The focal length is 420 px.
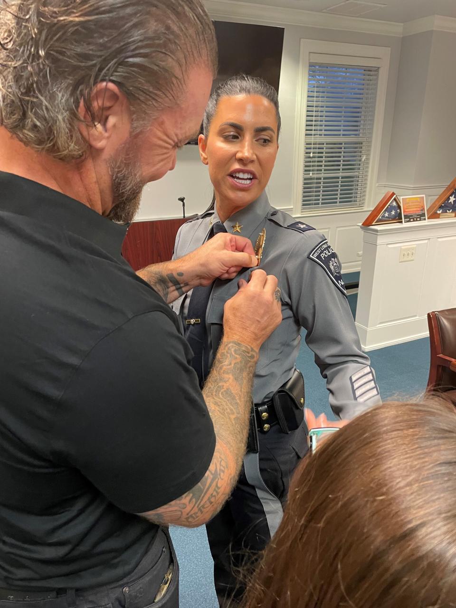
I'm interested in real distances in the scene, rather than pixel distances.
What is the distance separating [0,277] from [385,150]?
5452mm

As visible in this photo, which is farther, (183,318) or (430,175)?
(430,175)

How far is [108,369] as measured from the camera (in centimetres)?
49

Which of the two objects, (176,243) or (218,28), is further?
(218,28)

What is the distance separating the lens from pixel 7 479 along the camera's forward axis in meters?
0.58

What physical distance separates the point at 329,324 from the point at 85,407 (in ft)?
2.23

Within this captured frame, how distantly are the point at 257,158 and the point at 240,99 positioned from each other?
0.49 feet

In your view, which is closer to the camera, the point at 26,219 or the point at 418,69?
the point at 26,219

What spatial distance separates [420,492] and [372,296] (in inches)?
120

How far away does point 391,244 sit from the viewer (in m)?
3.22

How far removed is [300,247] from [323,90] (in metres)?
4.31

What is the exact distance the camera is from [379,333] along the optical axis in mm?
3482

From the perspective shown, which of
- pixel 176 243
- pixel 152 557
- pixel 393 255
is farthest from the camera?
pixel 393 255

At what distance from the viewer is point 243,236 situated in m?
1.14

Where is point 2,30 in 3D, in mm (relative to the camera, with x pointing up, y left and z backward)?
(358, 294, -547)

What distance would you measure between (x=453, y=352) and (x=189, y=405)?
5.82ft

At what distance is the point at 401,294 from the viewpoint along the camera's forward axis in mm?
3438

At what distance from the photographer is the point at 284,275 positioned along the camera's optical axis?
3.43 ft

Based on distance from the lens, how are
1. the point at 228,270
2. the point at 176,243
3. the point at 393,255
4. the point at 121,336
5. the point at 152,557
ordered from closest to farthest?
1. the point at 121,336
2. the point at 152,557
3. the point at 228,270
4. the point at 176,243
5. the point at 393,255

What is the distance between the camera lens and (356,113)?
4.95m

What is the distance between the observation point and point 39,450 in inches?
20.7

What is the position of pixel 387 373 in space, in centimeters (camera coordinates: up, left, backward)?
(-52, -120, -314)

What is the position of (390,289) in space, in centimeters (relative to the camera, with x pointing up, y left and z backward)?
(12, -130, -336)
